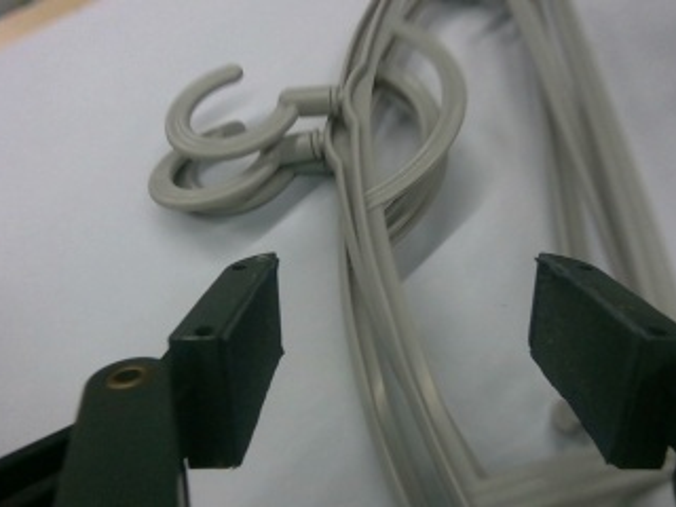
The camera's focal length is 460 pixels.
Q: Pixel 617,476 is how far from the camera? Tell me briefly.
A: The depth is 11.8 cm.
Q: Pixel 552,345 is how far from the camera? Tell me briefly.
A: The depth is 9.1 cm.
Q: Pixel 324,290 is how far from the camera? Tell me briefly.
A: The depth is 19.4 cm.
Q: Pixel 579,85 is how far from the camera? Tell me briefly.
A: The depth is 23.5 cm.
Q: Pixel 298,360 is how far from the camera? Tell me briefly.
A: The depth is 17.8 cm.
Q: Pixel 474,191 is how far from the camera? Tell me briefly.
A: The depth is 21.0 cm.
